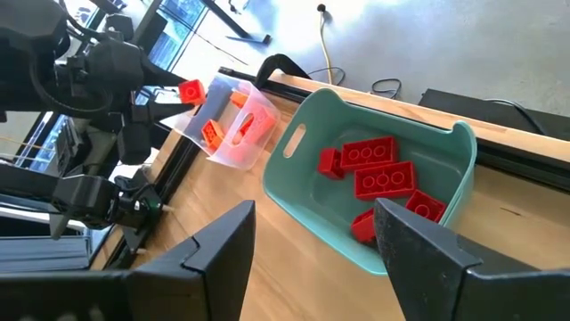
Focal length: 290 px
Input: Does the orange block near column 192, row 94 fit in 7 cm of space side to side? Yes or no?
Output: Yes.
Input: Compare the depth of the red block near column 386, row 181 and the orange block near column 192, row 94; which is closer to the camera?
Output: The red block.
